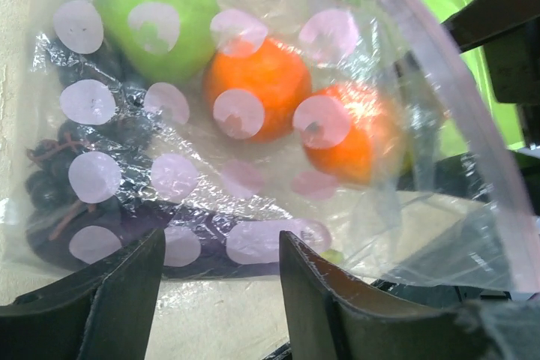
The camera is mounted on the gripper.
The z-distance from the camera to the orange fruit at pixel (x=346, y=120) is one hundred sixty-three millimetres.
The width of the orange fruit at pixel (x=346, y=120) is fifty-two millimetres.
